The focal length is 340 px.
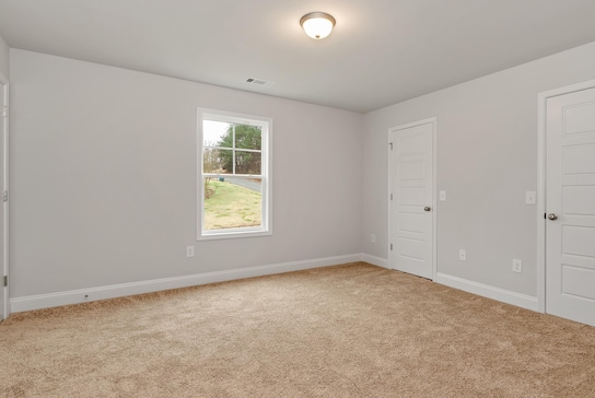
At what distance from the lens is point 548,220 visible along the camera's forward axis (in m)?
3.18

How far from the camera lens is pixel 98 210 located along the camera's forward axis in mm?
3722

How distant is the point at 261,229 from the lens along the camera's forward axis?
4.83 metres

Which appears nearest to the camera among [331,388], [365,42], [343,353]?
[331,388]

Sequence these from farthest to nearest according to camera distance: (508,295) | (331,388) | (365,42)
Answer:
(508,295)
(365,42)
(331,388)

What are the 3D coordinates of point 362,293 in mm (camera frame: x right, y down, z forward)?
(758, 1089, 3883)

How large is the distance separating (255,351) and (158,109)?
293 centimetres

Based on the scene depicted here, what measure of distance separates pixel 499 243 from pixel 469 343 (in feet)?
4.89

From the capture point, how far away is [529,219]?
3330mm

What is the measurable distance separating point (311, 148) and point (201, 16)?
2757mm

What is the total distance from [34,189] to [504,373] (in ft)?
14.1

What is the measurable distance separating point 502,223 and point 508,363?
68.6 inches

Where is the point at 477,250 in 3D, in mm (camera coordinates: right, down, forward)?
(2094, 602, 3828)

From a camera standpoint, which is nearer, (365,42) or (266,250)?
(365,42)

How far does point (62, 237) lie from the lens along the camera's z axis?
11.7 feet

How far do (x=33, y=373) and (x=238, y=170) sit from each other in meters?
2.96

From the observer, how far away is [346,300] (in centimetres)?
366

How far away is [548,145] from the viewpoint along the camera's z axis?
3.15 m

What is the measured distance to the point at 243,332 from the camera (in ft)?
9.41

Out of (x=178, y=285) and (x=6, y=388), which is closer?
(x=6, y=388)

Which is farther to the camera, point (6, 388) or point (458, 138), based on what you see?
point (458, 138)

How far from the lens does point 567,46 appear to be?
2.91 metres

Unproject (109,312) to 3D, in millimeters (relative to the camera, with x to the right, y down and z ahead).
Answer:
(-1794, 1085, 3367)
